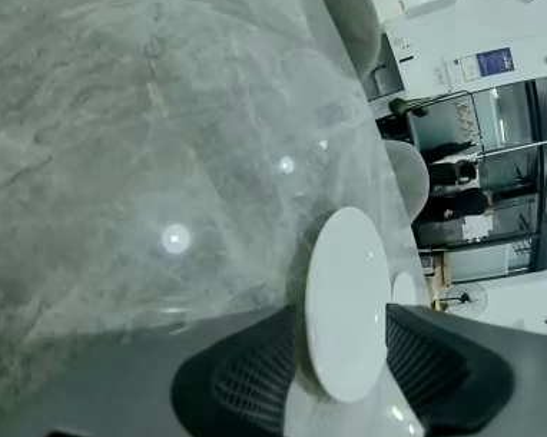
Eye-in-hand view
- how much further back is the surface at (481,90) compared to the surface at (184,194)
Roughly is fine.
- 1434mm
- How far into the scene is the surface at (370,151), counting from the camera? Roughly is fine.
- 270mm
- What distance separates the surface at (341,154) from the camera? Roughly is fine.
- 195mm
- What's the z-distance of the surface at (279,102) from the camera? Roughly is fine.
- 134mm
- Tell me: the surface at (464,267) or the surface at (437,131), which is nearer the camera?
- the surface at (437,131)
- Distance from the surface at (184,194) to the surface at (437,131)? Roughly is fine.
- 3112mm
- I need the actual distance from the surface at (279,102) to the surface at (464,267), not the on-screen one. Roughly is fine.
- 4459mm
